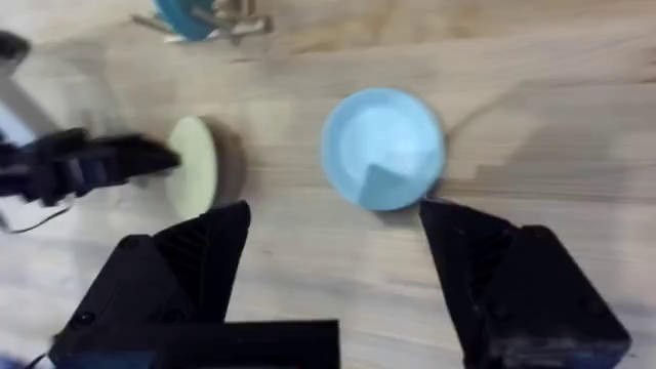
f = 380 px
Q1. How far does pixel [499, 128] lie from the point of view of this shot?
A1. 0.316 metres

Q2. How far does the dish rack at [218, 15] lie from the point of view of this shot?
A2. 0.367 metres

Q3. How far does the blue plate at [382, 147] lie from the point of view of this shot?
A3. 0.348 metres

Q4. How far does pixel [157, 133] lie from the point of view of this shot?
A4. 0.454 metres

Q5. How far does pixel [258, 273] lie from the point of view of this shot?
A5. 0.421 metres

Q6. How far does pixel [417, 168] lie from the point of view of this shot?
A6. 0.338 metres

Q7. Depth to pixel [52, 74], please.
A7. 0.510 metres

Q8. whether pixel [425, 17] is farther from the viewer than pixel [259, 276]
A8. No

